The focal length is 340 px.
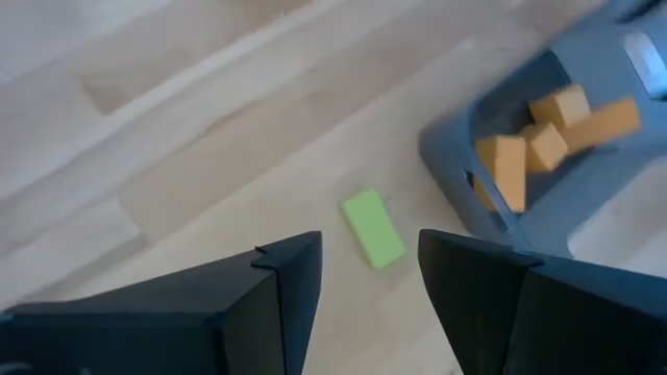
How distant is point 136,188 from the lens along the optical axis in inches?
9.36

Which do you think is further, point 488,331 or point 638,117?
point 638,117

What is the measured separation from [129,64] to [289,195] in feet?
0.48

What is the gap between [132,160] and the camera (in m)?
0.24

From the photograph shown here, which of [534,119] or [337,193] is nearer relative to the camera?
[337,193]

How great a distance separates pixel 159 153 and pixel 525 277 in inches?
9.70

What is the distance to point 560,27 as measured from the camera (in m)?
0.33

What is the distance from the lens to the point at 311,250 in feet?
0.28

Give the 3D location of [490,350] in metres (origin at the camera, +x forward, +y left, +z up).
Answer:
(0.071, -0.033, -0.034)

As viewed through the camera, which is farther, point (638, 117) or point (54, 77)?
point (638, 117)

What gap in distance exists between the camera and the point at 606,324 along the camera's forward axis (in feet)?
0.15

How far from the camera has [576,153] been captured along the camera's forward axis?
0.33 metres

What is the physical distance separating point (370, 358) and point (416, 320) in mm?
51

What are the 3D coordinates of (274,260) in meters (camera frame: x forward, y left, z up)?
(0.065, 0.012, -0.014)

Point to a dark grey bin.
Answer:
(459, 168)

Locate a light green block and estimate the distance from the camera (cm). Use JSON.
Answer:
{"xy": [374, 228], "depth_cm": 26.7}

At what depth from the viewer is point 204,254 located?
249mm

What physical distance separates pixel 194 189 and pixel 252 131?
6.1 cm

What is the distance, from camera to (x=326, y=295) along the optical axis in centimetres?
27.2
